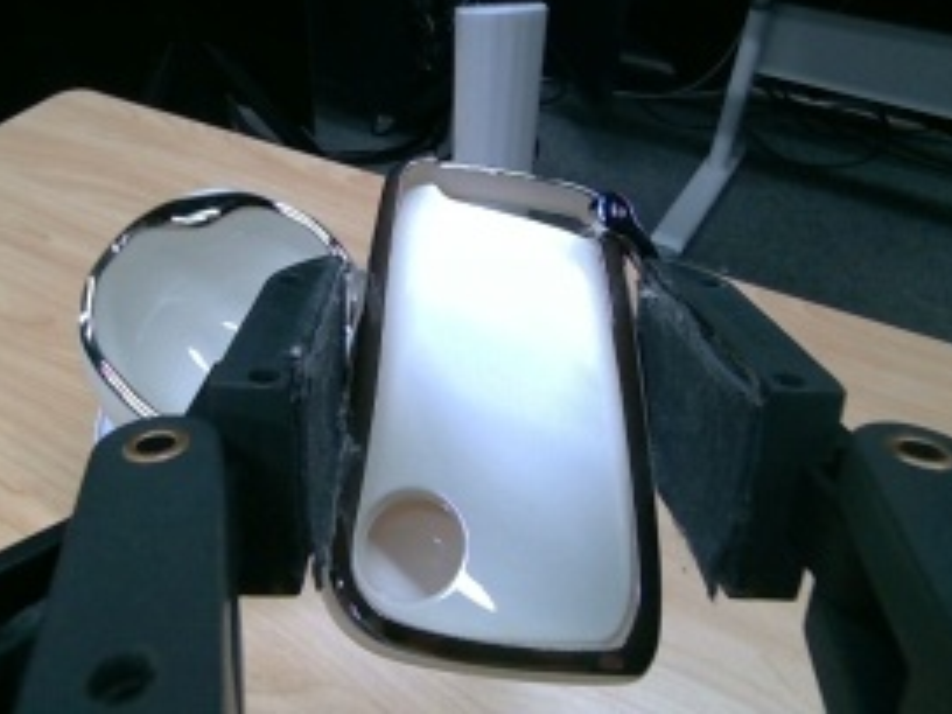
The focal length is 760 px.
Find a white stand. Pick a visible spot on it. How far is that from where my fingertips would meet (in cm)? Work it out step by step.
Where the fingertips would meet: pixel (489, 338), depth ≈ 11.2 cm
White stand: pixel (498, 29), depth ≈ 16.3 cm
Ahead = object depth - fingertip depth = 16.3 - 11.2 = 5.1 cm
Right of the fingertips ≈ 0.6 cm
Down from the fingertips ≈ -6.3 cm
Total distance = √(ahead² + right² + down²) = √(5.1² + 0.6² + (-6.3)²) = 8.1 cm
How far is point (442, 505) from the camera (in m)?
0.09
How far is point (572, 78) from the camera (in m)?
2.02
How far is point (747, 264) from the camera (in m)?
1.53
